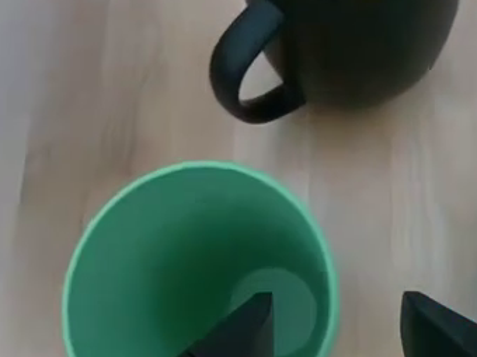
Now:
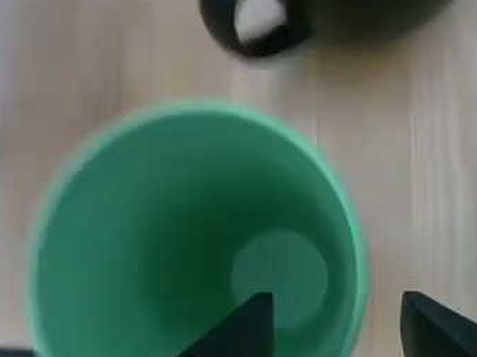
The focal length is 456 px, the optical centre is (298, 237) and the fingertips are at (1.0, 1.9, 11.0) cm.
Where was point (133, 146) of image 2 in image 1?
[151, 194]
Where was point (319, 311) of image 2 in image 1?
[307, 342]
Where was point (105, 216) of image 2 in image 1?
[129, 257]
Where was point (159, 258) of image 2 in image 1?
[168, 294]
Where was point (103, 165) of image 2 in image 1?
[124, 209]
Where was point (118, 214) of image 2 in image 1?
[138, 256]
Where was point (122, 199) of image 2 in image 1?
[142, 244]
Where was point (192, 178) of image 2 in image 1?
[200, 228]
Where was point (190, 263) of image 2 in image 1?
[193, 300]
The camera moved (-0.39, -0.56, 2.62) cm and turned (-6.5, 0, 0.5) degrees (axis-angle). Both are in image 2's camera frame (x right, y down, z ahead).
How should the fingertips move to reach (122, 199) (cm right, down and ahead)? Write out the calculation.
Same point in image 1: (142, 244)
Lens distortion: small
Corrected for the turn = (142, 244) rotated by (6.5, 0, -0.5) degrees = (141, 193)
Shift in x = 141 − 122 = 19 px
Pixels from centre = 141 − 298 = -157 px
Depth = (focal length × move right − pixels from centre × move ahead) / shift = (456 × (-0.39) − (-157) × 2.62) / 19 = (-177.84 − (-411.34)) / 19 = 233.5 / 19 = 12.3 cm
Right of the camera = (x − centre x) × depth / focal length = (122 − 298) × 12.3 / 456 = -4.7 cm
Down from the camera = (y − centre y) × depth / focal length = (199 − 237) × 12.3 / 456 = -1.0 cm
From the fingertips = (right, down, depth) − fingertips = (-4.7, -1.0, 12.3) − (1.0, 1.9, 11.0) = (-5.7, -2.9, 1.3) cm
Between the fingers? no
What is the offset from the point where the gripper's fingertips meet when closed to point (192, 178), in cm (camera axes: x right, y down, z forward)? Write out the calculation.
Same point in image 1: (200, 228)
Lens distortion: small
Corrected for the turn = (200, 228) rotated by (6.5, 0, -0.5) degrees = (199, 177)
Shift in x = 199 − 192 = 7 px, too small to triangulate
Depth by eye ≈ 14.4 cm
Right of the camera = (x − centre x) × depth / focal length = (192 − 298) × 14.4 / 456 = -3.3 cm
Down from the camera = (y − centre y) × depth / focal length = (178 − 237) × 14.4 / 456 = -1.9 cm
From the fingertips = (right, down, depth) − fingertips = (-3.3, -1.9, 14.4) − (1.0, 1.9, 11.0) = (-4.3, -3.8, 3.4) cm
Between the fingers? no
